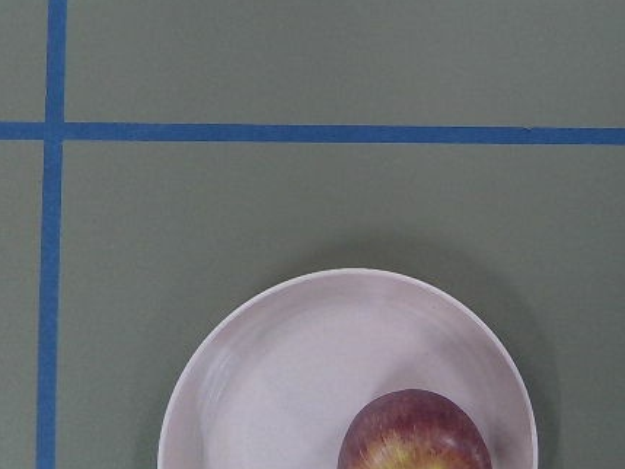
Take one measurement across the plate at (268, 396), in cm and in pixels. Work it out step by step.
Physical span: about 18.5 cm
Edges: (175, 388), (525, 388)
Span in pixels = 525 - 175 = 350 px
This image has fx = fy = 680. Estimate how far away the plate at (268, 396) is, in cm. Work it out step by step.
Depth = focal length * physical span / span in pixels = 680 * 18.5 / 350 = 35.9 cm
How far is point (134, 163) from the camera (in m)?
0.381
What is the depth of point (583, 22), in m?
0.404
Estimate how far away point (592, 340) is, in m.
0.396
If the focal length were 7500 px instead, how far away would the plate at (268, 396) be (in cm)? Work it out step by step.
Depth = focal length * physical span / span in pixels = 7500 * 18.5 / 350 = 396.4 cm
